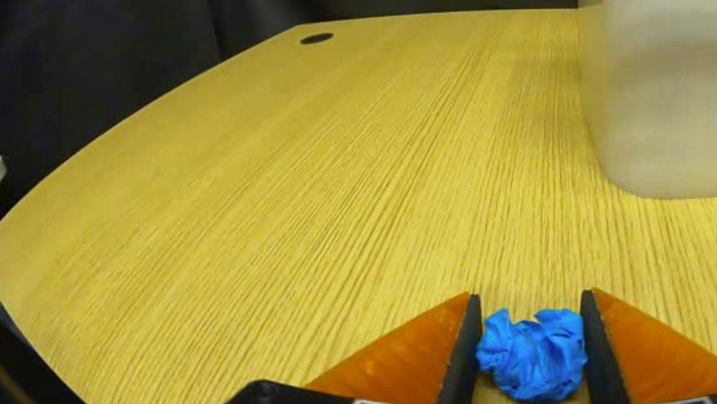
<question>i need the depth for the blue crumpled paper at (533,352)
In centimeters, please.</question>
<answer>It's 11.5 centimeters away.</answer>
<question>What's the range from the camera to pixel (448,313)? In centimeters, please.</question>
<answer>It's about 13.6 centimeters away.</answer>
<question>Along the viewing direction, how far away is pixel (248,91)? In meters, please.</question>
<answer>Approximately 0.434 meters.</answer>
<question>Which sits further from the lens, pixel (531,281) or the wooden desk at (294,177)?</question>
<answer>Probably the wooden desk at (294,177).</answer>
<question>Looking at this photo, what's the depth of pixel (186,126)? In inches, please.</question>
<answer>About 15.4 inches.</answer>
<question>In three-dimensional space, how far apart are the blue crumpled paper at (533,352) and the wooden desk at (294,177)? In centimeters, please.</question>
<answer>19.0 centimeters or so.</answer>
